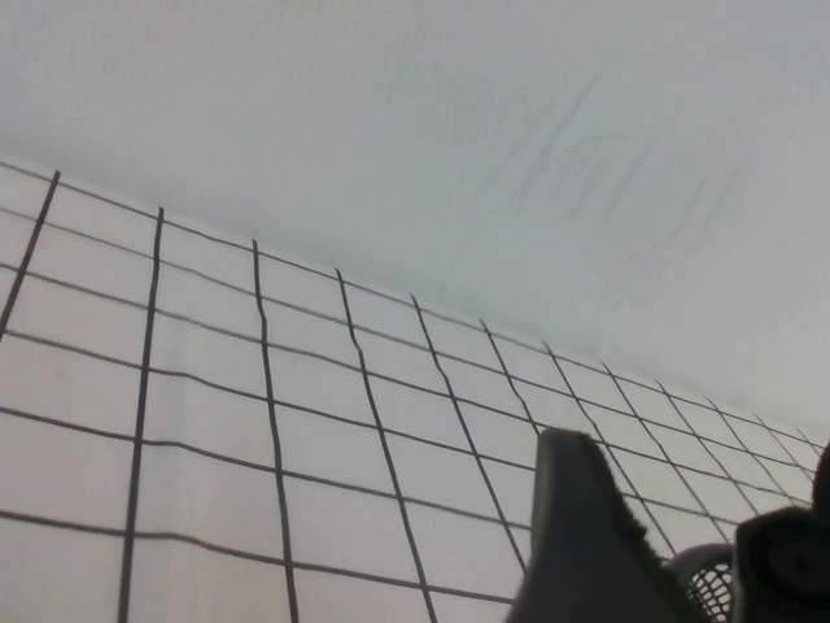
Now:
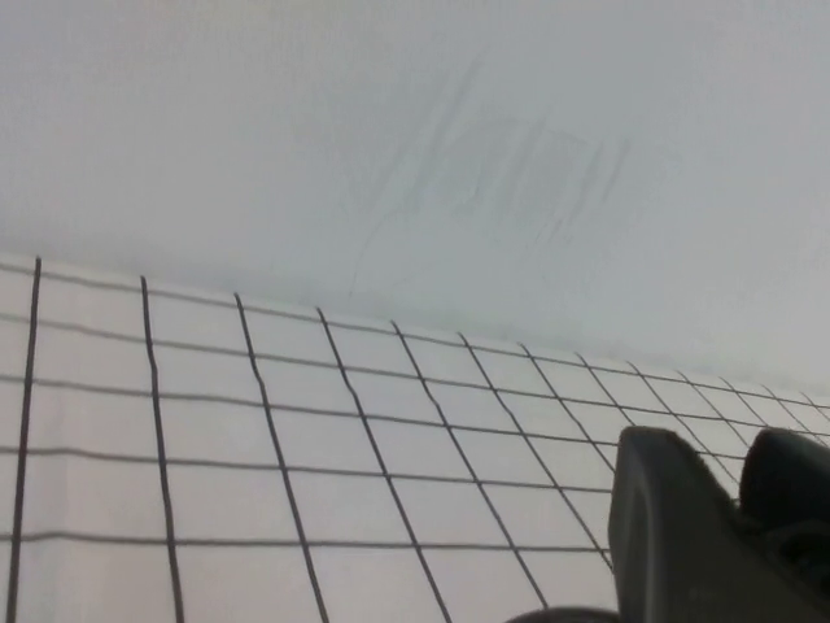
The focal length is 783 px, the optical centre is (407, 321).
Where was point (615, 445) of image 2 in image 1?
[694, 471]
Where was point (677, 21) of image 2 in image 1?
[804, 56]
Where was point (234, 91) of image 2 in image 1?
[372, 68]
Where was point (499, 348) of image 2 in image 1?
[582, 362]
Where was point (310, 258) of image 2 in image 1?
[414, 244]
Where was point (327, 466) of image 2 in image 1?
[420, 435]
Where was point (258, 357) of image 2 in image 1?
[357, 328]
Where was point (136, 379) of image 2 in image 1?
[248, 326]
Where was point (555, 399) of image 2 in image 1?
[635, 418]
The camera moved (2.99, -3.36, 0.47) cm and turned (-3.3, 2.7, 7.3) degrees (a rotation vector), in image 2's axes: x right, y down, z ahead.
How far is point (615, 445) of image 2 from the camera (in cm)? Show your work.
Match in image 1: (694, 471)
Lens distortion: small
Corrected for the turn = (694, 471) rotated by (3.3, -2.7, -7.3) degrees = (664, 388)
Parallax in y = 388 - 445 = -57 px
Pixels from centre = 388 - 321 = 67 px
Depth = (focal length * move down - pixels from centre * move ahead) / parallax = (783 * (-3.36) - 67 * 0.47) / (-57) = (-2630.88 - 31.49) / (-57) = -2662.37 / (-57) = 46.7 cm
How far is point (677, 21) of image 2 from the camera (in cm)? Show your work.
Match in image 1: (804, 56)
Lens distortion: small
Corrected for the turn = (804, 56) rotated by (3.3, -2.7, -7.3) degrees = (728, -35)
Parallax in y = -35 - 21 = -56 px
Pixels from centre = -35 - 321 = -356 px
Depth = (focal length * move down - pixels from centre * move ahead) / parallax = (783 * (-3.36) - (-356) * 0.47) / (-56) = (-2630.88 - (-167.32)) / (-56) = -2463.56 / (-56) = 44.0 cm
